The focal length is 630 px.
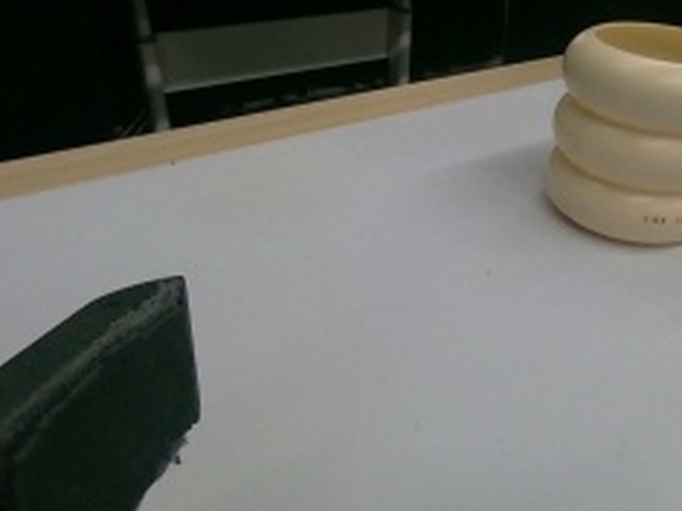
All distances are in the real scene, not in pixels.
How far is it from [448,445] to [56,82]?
1.411 metres

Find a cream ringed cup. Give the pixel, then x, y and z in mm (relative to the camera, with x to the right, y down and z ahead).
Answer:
(651, 132), at (152, -61, 289)

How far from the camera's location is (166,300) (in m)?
0.085

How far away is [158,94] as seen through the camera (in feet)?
5.414

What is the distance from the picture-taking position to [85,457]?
0.069 metres

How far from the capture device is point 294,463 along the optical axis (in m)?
0.224

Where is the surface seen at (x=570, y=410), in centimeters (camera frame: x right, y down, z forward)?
(9.0, 6.1, 23.5)

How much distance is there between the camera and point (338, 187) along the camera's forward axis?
38.5 cm

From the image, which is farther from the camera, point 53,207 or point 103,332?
point 53,207

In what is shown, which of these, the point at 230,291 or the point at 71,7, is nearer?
the point at 230,291

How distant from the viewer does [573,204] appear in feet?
1.082

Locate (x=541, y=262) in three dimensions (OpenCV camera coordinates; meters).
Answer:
(0.104, 0.004, 0.317)

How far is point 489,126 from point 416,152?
0.250 feet

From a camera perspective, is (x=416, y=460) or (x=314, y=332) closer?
(x=416, y=460)

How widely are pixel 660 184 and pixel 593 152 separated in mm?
37

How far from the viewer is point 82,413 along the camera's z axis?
6.9 cm

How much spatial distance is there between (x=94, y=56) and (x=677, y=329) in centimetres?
137.2

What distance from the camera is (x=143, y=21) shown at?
1558 mm
